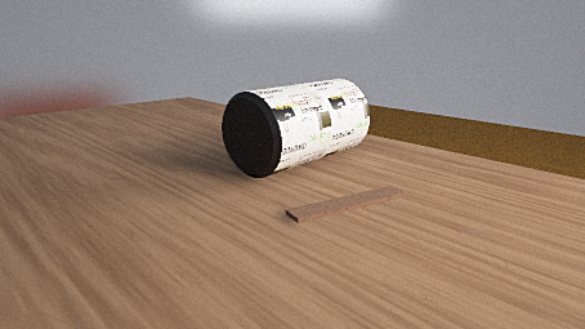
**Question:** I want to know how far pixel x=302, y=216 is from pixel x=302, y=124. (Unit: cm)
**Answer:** 9.0cm

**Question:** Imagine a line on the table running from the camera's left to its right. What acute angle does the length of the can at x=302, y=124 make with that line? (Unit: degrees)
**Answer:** 47 deg

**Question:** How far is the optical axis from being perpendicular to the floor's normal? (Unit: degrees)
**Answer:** 17 deg

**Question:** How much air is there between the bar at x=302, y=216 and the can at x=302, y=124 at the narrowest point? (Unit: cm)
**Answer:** 5.2cm

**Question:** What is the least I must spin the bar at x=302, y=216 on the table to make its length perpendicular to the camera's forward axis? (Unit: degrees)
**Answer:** 28 deg

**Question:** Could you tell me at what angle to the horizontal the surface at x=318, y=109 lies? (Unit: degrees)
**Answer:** 58 deg

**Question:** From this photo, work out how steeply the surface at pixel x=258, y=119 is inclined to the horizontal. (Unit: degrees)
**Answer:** 89 deg

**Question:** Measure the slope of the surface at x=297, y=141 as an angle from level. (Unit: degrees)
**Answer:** 86 deg

